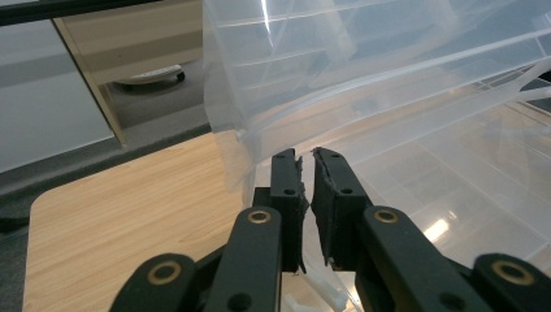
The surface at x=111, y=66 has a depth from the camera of 120 cm.
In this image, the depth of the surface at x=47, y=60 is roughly 104 cm.
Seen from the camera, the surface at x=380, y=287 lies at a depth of 7 cm.
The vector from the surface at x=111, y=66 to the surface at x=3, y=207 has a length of 71 cm.
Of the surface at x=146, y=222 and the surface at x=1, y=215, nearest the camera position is the surface at x=146, y=222.
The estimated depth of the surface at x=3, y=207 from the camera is 114 cm.
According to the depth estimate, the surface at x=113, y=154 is 136 cm from the camera.
